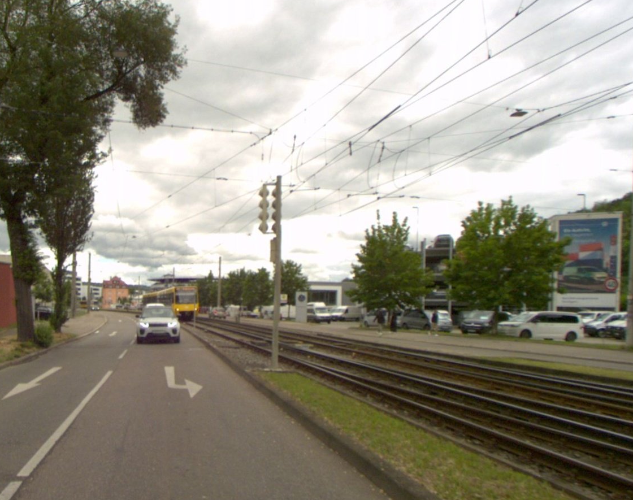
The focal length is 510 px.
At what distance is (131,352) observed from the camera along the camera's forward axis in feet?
57.6

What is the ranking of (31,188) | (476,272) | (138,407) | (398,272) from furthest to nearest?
(398,272), (476,272), (31,188), (138,407)

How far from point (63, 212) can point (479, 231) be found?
2431cm

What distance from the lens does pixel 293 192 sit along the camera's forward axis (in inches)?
748

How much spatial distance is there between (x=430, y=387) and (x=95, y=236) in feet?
60.2

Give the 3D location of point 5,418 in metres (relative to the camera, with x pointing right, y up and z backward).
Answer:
(-4.72, -2.57, -6.75)

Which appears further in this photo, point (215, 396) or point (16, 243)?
point (16, 243)

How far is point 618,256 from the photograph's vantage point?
59570mm

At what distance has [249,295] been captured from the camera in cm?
7913

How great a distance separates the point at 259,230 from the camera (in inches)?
485

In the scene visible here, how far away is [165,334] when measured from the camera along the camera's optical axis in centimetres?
2139

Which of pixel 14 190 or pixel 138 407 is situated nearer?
pixel 138 407

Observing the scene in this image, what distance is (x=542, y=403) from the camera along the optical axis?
10954mm

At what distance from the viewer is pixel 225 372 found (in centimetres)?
1279

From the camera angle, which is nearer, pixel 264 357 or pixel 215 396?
pixel 215 396

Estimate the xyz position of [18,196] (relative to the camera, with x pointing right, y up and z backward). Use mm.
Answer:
(-10341, 2023, -16228)

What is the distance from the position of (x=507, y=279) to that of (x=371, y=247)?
13.7m

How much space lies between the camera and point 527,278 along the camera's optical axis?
33.6 metres

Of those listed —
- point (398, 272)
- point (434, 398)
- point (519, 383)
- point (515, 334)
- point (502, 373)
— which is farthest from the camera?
point (398, 272)

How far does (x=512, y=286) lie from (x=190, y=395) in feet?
93.3

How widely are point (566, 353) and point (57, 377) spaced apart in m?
21.3

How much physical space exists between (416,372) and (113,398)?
28.6 feet

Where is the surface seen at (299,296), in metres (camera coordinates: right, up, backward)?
(-2.62, -5.53, -63.50)
